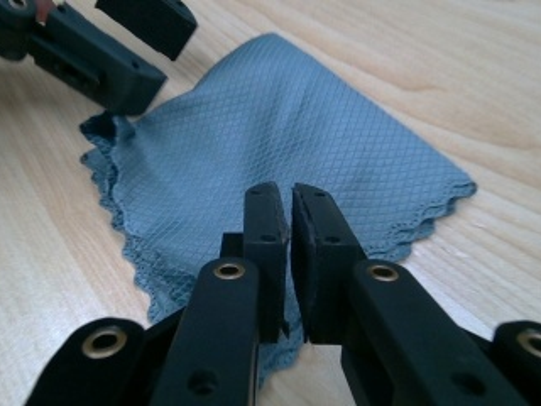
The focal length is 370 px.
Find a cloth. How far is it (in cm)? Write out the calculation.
Location: (278, 134)
Edge pixels: (126, 235), (393, 120)
Span in the image = sqrt((393 - 126)^2 + (235 - 120)^2) = 291 px
Physical span: about 11.9 cm
Distance from the camera = focal length * physical span / span in the image = 370 * 11.9 / 291 = 15.1 cm
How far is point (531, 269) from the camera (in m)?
0.123
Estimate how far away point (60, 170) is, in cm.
16.6
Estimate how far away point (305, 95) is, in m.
0.161
